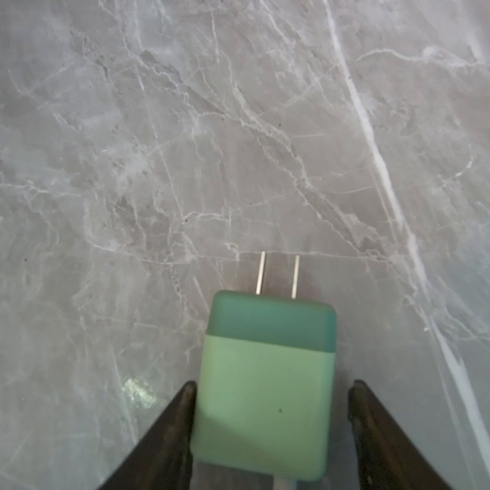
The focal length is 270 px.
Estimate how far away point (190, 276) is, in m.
0.118
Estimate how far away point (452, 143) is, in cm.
13.1
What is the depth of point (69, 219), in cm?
12.9
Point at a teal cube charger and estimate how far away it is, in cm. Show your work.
Position in the image: (268, 358)
Edge pixels: (199, 376), (331, 393)
Apparent size = √((331 − 199)² + (393 − 376)²) = 133 px
Physical size ≈ 4.0 cm
Distance = focal length × physical size ÷ apparent size = 270 × 4.0 ÷ 133 = 8.1 cm
